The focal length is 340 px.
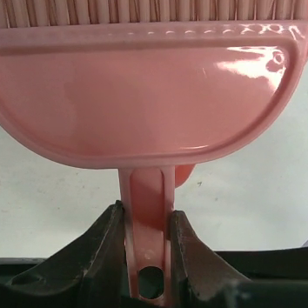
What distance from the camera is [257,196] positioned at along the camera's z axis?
16.30 inches

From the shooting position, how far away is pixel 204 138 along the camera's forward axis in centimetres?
12.9

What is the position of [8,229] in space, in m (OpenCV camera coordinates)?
(-0.105, 0.054, 0.244)

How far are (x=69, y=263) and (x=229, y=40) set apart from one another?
83 millimetres

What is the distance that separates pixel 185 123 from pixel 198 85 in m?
0.015

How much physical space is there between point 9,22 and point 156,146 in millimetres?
63

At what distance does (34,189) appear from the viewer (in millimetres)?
234

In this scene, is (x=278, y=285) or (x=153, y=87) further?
(x=153, y=87)

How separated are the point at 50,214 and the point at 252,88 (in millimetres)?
188

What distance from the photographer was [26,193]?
0.233 meters

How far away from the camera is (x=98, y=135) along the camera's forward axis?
4.93 inches

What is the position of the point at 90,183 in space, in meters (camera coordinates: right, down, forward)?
(-0.048, 0.022, 0.257)

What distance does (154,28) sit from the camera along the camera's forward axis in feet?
0.360

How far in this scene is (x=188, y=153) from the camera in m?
0.131

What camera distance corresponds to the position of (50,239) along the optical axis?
0.273 meters

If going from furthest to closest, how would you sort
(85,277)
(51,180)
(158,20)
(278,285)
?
(51,180), (158,20), (85,277), (278,285)

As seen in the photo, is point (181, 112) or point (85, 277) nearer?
point (85, 277)
